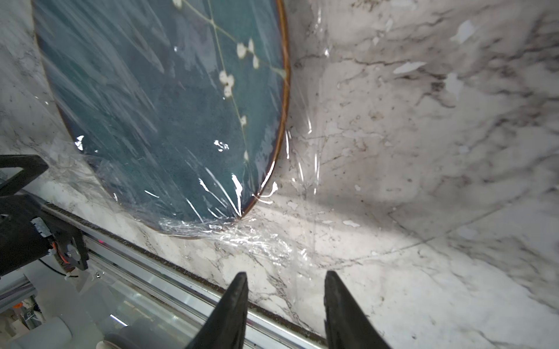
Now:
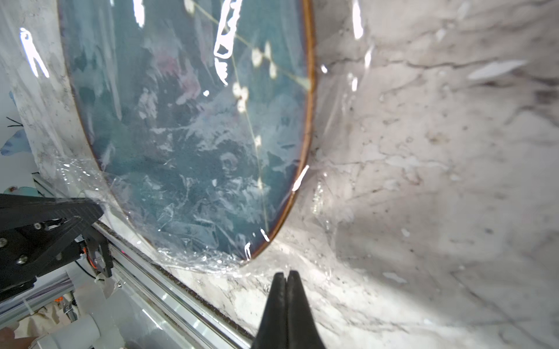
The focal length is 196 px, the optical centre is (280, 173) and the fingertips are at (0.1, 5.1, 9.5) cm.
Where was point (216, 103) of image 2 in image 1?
[204, 88]
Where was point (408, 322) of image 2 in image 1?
[361, 256]
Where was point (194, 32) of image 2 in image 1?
[183, 25]
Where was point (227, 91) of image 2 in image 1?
[214, 78]
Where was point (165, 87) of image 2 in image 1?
[154, 72]
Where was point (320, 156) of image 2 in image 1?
[295, 133]
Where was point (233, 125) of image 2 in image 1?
[221, 108]
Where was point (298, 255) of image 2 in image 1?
[278, 218]
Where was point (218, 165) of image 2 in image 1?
[208, 143]
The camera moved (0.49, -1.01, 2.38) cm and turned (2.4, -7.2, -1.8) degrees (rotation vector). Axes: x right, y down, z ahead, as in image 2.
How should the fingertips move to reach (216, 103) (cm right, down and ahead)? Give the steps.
Match in image 1: (204, 88)
Lens distortion: small
With the camera's turn undone = (204, 88) rotated by (-2.4, 7.2, 1.8) degrees = (235, 99)
Shift in x = 235 - 216 = 19 px
Pixels from centre = 235 - 280 = -45 px
Depth = (focal length × move right - pixels from centre × move ahead) / shift = (196 × 0.49 - (-45) × 2.38) / 19 = (96.04 - (-107.1)) / 19 = 203.14 / 19 = 10.7 cm
Right of the camera ≈ -3.5 cm
Down from the camera ≈ -3.6 cm
From the fingertips = (right, down, depth) - fingertips = (-3.5, -3.6, 10.7) - (0.1, 5.1, 9.5) = (-3.6, -8.7, 1.2) cm
Between the fingers? no
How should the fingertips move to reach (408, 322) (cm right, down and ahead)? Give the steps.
Match in image 1: (361, 256)
Lens distortion: small
With the camera's turn undone = (361, 256) rotated by (-2.4, 7.2, 1.8) degrees = (391, 275)
Shift in y = 275 - 322 = -47 px
Pixels from centre = 275 - 173 = 102 px
Depth = (focal length × move down - pixels from centre × move ahead) / shift = (196 × (-1.01) - 102 × 2.38) / (-47) = (-197.96 - 242.76) / (-47) = -440.72 / (-47) = 9.4 cm
Right of the camera ≈ 6.1 cm
Down from the camera ≈ 6.7 cm
From the fingertips = (right, down, depth) - fingertips = (6.1, 6.7, 9.4) - (0.1, 5.1, 9.5) = (6.0, 1.6, -0.1) cm
Between the fingers? no
